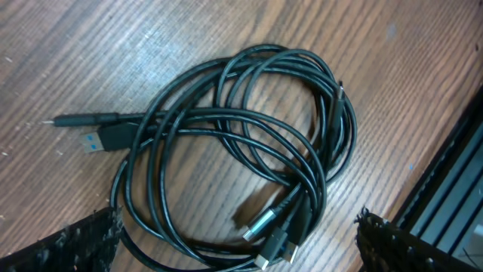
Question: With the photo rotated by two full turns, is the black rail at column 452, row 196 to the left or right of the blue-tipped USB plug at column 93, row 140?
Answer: right

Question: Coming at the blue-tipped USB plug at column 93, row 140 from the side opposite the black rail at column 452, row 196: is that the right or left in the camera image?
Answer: left

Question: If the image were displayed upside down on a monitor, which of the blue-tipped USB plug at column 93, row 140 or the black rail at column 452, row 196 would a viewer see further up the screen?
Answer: the black rail

